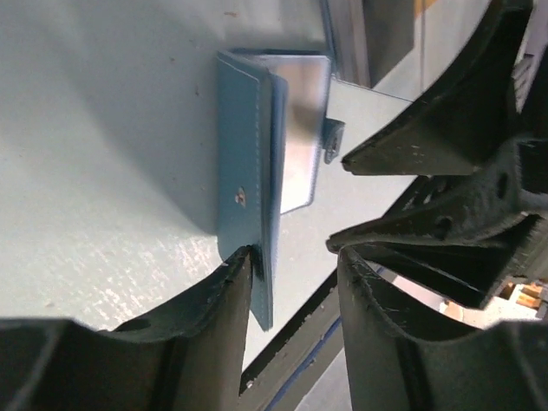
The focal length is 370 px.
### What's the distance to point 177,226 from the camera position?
0.194 meters.

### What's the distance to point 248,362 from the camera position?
0.299 meters.

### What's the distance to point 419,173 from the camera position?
0.209 meters.

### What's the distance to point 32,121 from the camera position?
0.131 meters.

